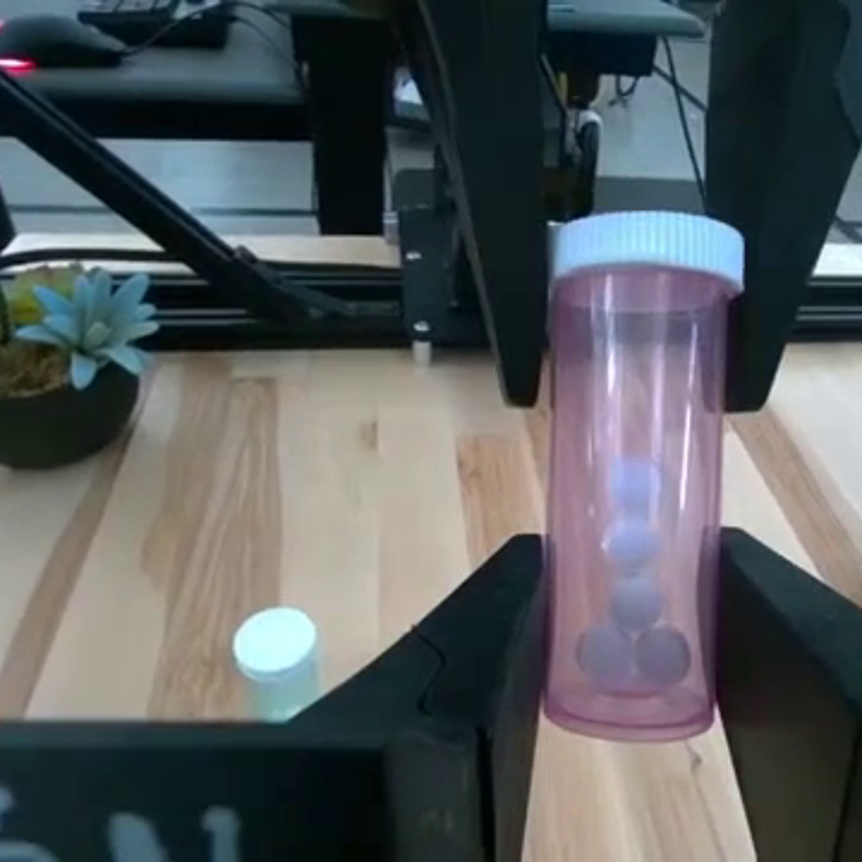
### Quick check: width of the cap located at (276, 635) in inches?
1.1 inches.

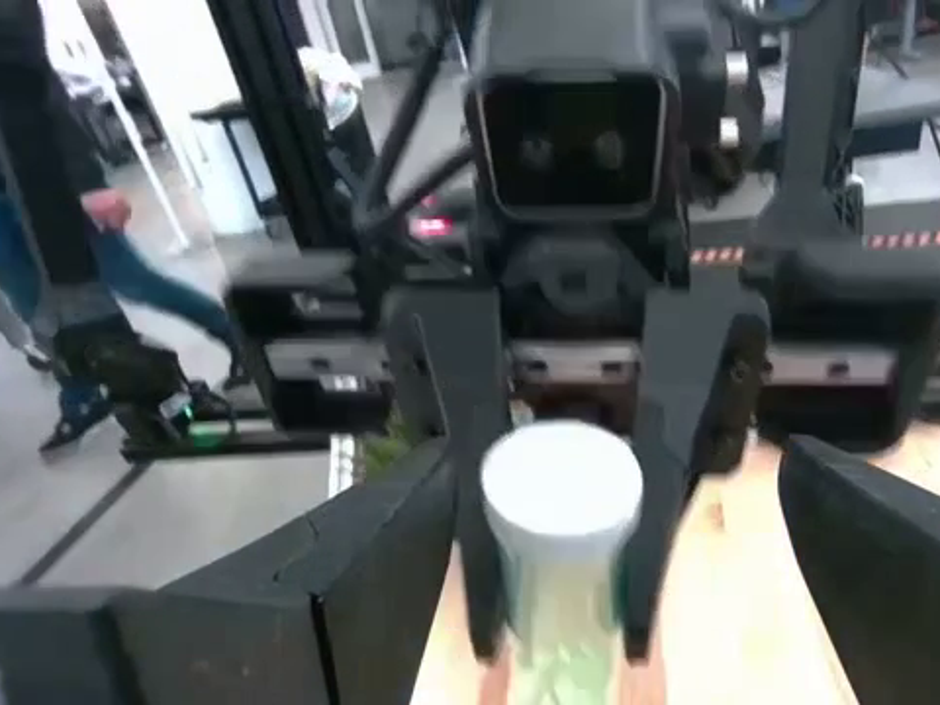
### Quick check: width of the white cap located at (561, 470) in inches?
1.0 inches.

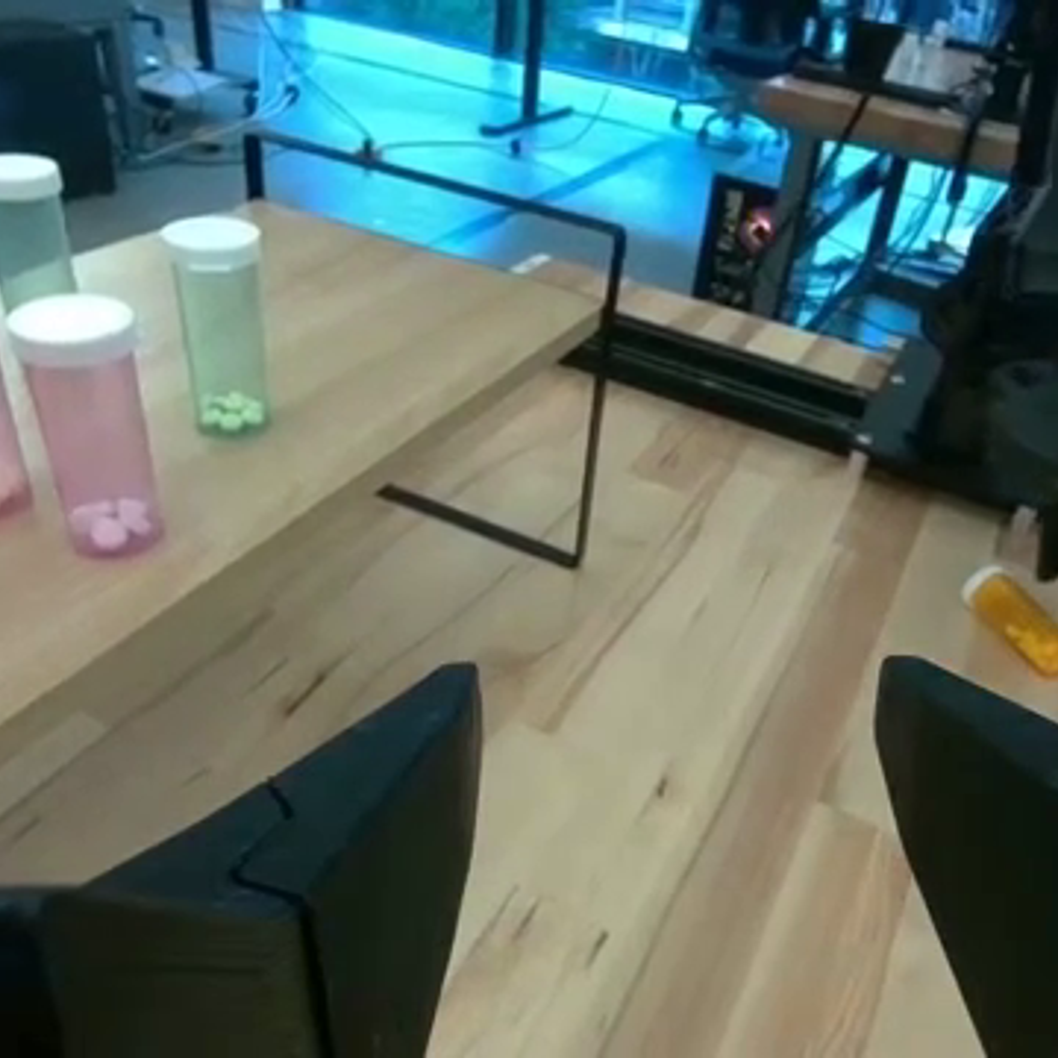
### Quick check: width of the pink medicine bottle located at (69, 327) in inches?
0.9 inches.

